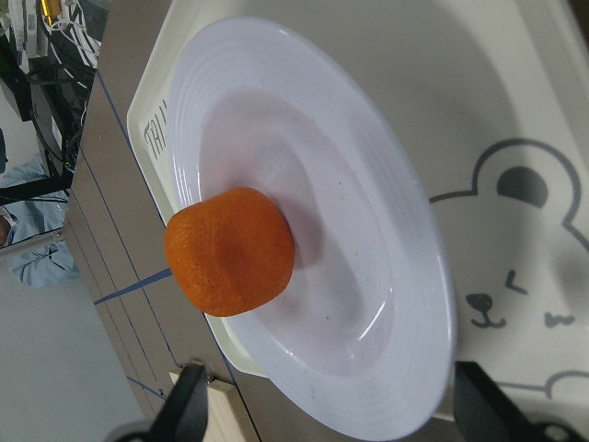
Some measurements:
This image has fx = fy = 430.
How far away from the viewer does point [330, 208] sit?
about 22.9 cm
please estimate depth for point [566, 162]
about 13.2 cm
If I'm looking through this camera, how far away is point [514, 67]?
about 13.4 cm
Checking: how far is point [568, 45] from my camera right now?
about 12.0 cm
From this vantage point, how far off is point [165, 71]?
about 31.9 cm
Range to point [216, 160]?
about 26.2 cm
